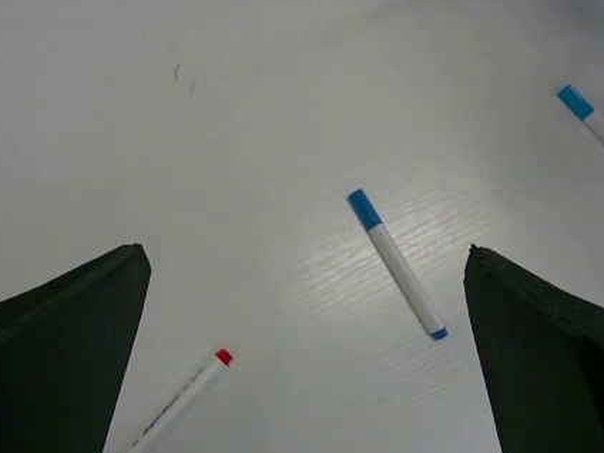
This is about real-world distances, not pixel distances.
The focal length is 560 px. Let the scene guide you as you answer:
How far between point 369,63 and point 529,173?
155 mm

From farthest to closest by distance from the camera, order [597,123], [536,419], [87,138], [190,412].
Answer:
[597,123] > [87,138] > [190,412] > [536,419]

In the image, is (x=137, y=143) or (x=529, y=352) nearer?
(x=529, y=352)

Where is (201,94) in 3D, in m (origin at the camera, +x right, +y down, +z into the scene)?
(-0.076, -0.100, 0.421)

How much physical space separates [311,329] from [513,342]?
290mm

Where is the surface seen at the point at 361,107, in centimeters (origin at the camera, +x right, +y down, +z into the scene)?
(4.6, -9.3, 43.1)

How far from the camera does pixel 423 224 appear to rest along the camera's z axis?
0.417 metres

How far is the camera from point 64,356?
0.107 meters

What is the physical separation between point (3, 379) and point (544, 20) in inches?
19.65

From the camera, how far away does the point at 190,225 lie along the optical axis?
0.401m

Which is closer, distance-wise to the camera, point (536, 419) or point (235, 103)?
point (536, 419)

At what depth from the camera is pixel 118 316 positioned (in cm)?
13.4

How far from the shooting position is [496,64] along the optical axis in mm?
451

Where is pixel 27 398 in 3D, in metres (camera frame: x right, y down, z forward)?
(-0.045, 0.028, 0.095)

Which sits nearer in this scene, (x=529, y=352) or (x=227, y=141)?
(x=529, y=352)

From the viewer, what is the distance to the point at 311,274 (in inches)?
15.83

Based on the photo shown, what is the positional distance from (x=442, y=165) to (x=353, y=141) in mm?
72

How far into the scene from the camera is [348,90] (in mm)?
433

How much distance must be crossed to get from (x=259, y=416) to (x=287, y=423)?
19mm

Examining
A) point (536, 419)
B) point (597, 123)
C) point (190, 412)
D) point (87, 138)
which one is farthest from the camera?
point (597, 123)

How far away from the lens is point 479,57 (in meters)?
0.451

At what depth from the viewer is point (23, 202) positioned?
39.3 centimetres

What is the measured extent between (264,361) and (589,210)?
0.278m
